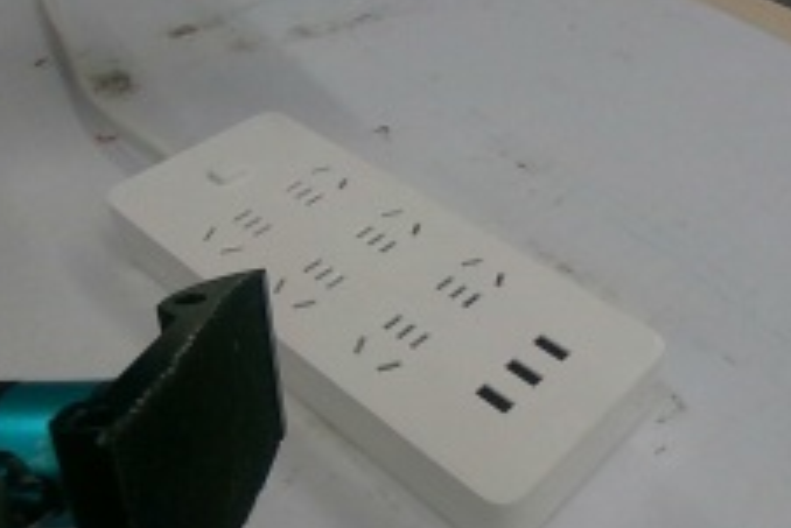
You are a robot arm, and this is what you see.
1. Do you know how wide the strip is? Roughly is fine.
89 millimeters
